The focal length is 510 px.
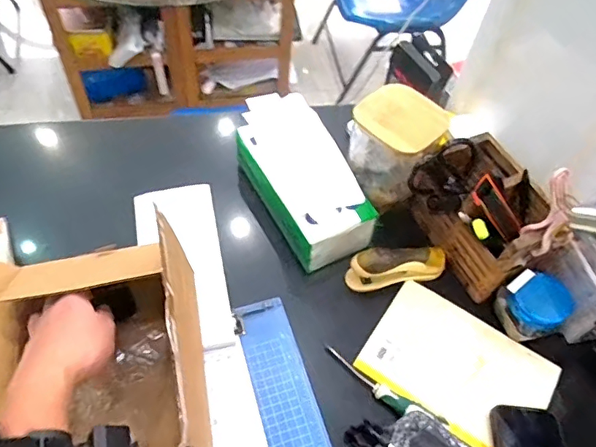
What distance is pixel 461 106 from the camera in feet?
2.33

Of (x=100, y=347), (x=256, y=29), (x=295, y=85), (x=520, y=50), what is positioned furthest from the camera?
(x=295, y=85)

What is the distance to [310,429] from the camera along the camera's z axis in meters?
0.54

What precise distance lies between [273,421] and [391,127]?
1.182 feet

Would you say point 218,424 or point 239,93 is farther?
point 239,93

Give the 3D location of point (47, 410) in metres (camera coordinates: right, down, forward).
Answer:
(-0.178, 0.133, 0.360)

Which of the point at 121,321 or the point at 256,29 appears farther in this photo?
the point at 256,29

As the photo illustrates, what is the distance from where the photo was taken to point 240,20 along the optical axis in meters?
1.86

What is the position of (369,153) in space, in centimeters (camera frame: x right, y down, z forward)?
(9.0, -8.8, 63.4)

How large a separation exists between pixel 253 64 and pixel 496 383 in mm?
1610

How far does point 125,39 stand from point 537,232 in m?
1.72

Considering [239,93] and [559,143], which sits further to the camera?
[239,93]

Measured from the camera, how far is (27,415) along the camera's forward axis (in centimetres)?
35.0

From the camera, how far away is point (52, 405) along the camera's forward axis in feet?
1.20

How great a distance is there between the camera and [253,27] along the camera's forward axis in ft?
6.12

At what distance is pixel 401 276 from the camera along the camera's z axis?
654mm

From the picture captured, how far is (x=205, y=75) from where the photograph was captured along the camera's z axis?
6.500 ft

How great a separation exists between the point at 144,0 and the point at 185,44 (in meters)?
0.21

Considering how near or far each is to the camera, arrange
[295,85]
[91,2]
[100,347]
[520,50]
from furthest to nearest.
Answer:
[295,85] > [91,2] > [520,50] > [100,347]

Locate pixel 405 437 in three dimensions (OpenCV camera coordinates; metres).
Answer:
(0.106, 0.213, 0.504)

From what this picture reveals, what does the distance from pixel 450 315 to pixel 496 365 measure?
0.08 m

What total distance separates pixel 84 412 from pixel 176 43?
1562 mm

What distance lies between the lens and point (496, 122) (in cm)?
67.7
